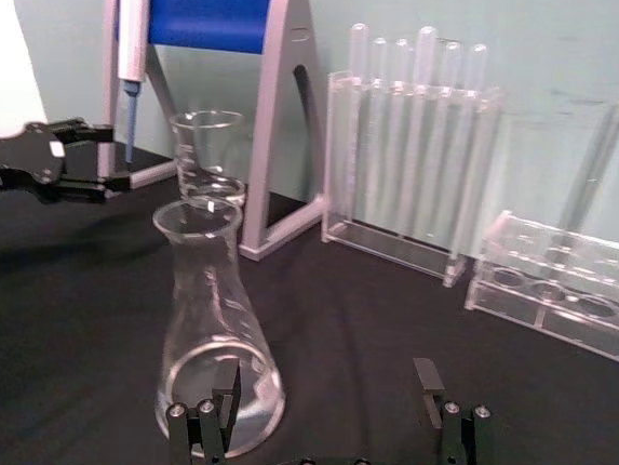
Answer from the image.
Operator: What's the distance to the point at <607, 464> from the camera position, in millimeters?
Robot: 266 millimeters
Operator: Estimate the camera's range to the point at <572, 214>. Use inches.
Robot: 15.6 inches
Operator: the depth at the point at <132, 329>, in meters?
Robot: 0.364 meters
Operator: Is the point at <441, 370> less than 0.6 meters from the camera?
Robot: yes
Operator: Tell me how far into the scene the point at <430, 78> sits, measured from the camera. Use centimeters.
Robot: 38.5 centimeters
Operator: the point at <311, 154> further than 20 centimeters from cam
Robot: yes
